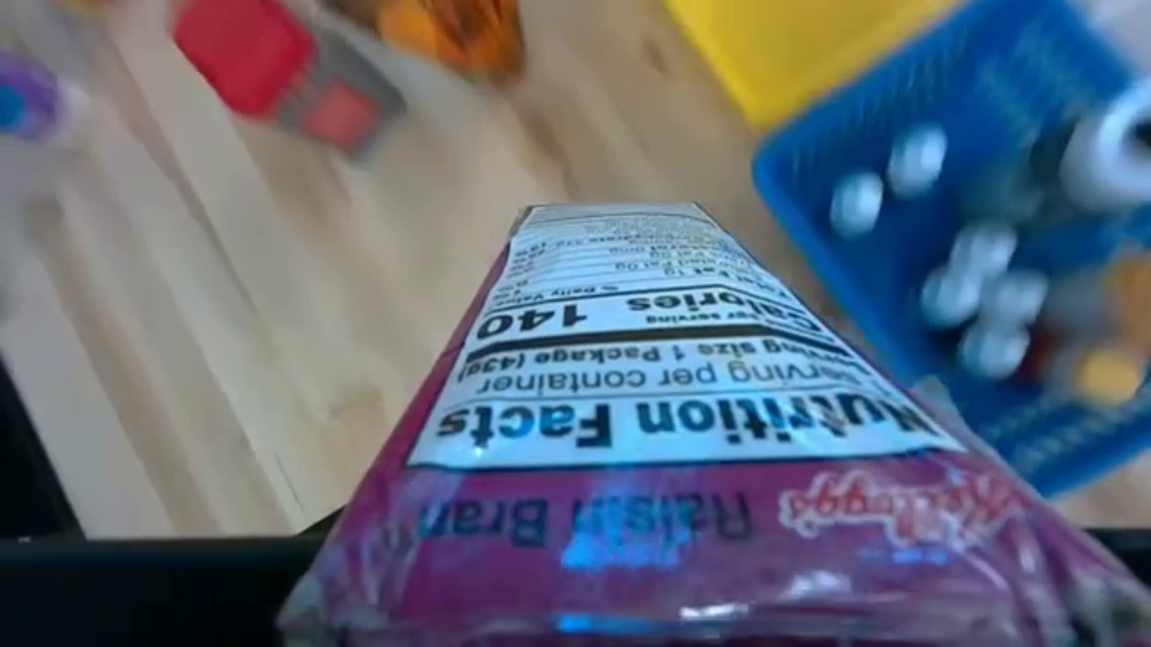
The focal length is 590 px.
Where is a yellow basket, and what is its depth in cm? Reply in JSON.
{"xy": [785, 47], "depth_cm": 26.3}
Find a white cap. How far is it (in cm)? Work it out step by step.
Position in the image: (856, 200)
Edge pixels: (856, 173), (856, 236)
Size in the image = 236 − 173 = 63 px
Real size ≈ 2.5 cm
Depth = focal length × real size / size in the image = 590 × 2.5 / 63 = 23.4 cm
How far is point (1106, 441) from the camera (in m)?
0.191
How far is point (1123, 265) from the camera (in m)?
0.179
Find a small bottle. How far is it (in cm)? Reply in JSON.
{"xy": [1097, 308], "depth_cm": 18.3}
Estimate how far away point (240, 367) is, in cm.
33.9
